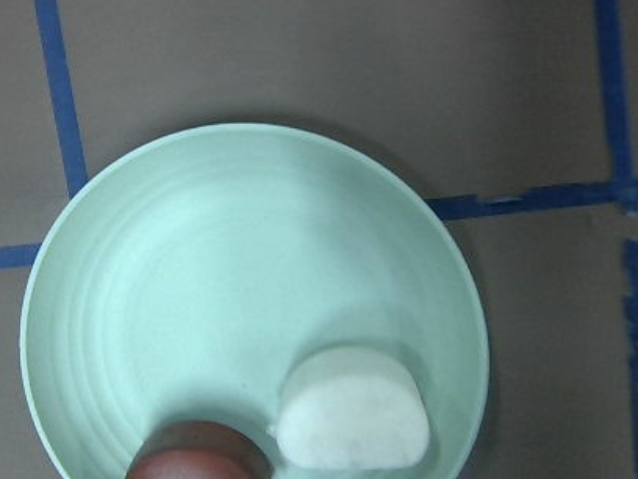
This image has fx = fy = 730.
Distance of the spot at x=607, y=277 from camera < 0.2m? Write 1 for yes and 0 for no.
0

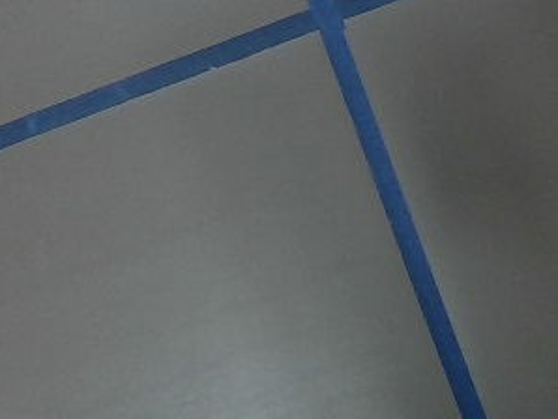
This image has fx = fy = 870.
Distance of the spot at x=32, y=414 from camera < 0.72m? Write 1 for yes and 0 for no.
1

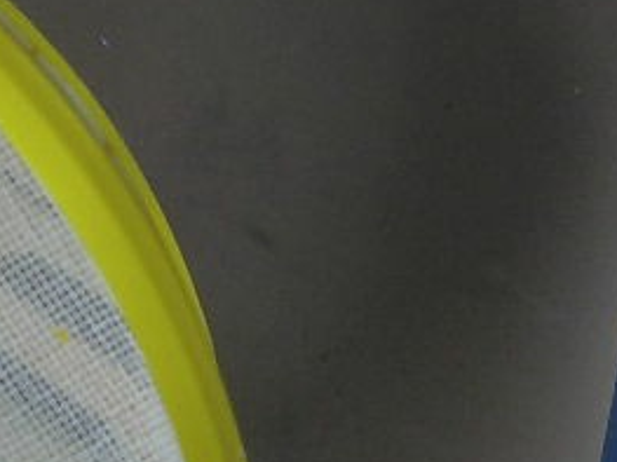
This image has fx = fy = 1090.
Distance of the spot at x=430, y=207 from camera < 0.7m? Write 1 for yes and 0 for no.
1

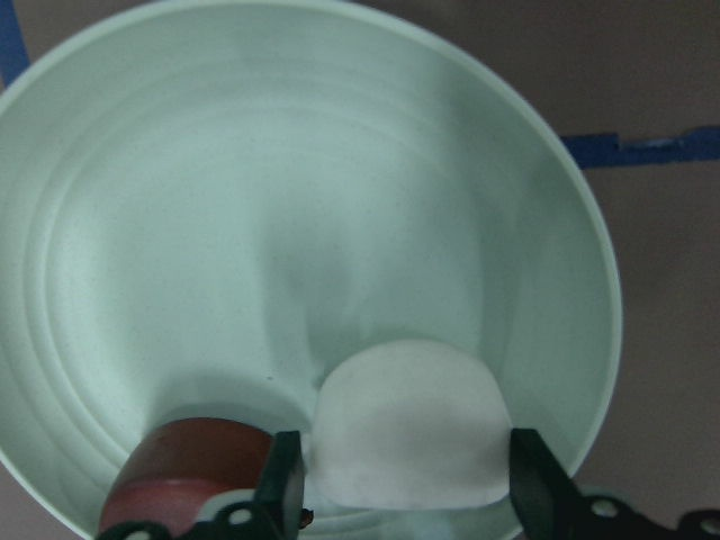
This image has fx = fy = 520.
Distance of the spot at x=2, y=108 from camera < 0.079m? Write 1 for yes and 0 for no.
0

